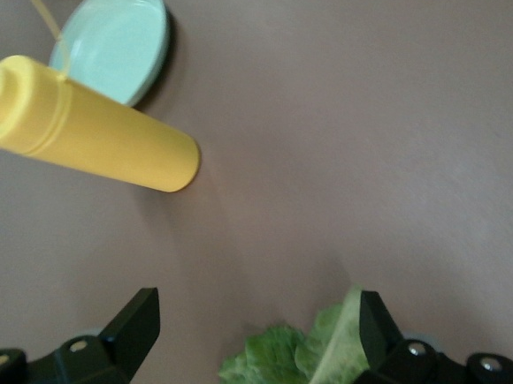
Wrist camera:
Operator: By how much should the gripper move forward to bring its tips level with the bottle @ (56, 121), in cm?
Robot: 6.2
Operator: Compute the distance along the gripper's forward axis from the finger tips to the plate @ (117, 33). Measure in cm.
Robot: 30.4
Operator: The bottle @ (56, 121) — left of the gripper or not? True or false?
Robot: true
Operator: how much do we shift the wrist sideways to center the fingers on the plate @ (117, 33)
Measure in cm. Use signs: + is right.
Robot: -20.4
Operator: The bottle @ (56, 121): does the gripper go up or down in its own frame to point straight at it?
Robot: up
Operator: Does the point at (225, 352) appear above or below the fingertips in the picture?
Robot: below
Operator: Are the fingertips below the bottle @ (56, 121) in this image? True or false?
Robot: true
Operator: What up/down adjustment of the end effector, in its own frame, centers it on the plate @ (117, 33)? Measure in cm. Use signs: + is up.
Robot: 20.9
